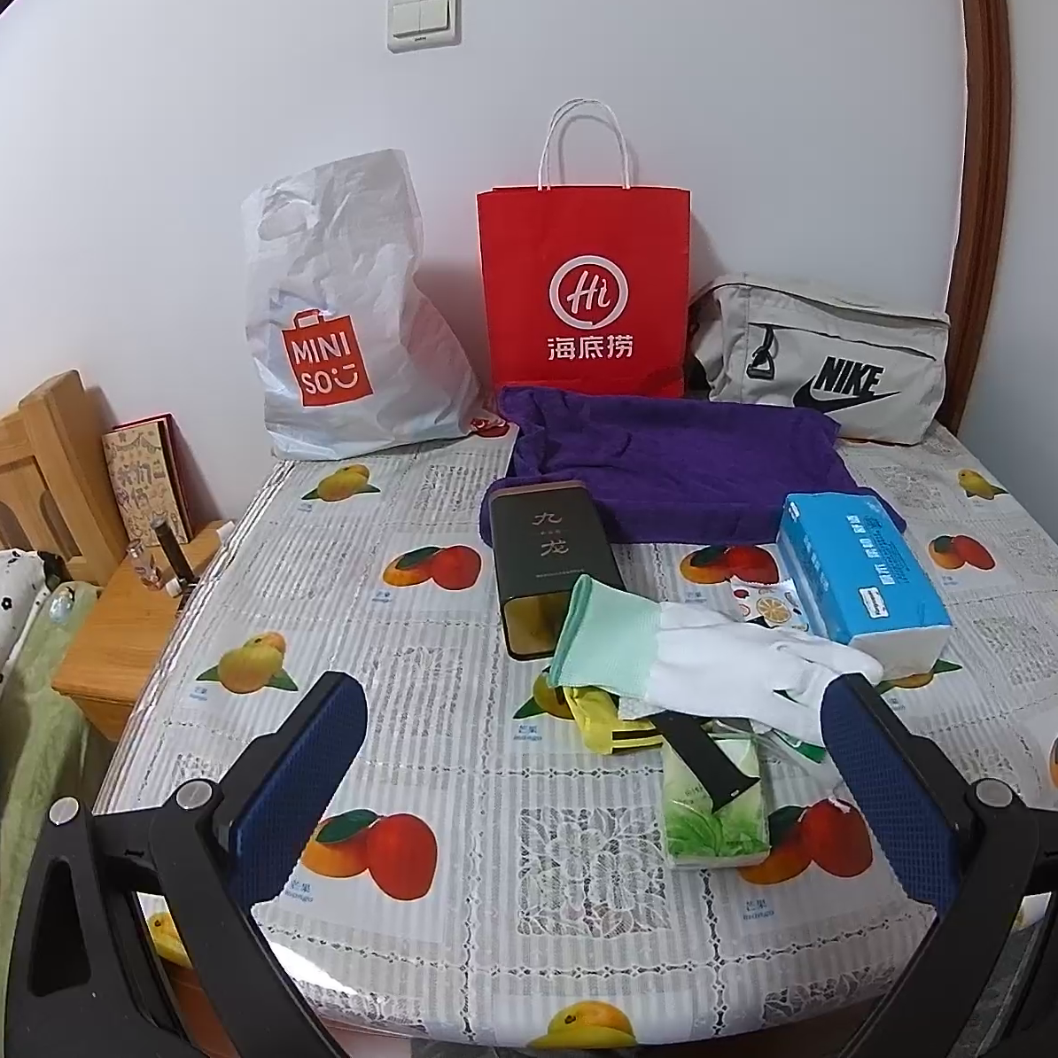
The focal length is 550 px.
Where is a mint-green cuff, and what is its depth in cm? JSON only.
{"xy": [606, 648], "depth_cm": 31.8}
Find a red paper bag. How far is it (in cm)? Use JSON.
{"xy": [582, 268], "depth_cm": 54.1}
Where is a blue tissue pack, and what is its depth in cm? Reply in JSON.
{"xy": [862, 587], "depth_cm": 33.9}
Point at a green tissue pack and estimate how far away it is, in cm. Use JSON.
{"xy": [700, 839], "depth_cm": 24.1}
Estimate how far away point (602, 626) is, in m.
0.32
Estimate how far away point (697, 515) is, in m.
0.45
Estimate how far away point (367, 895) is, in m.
0.23
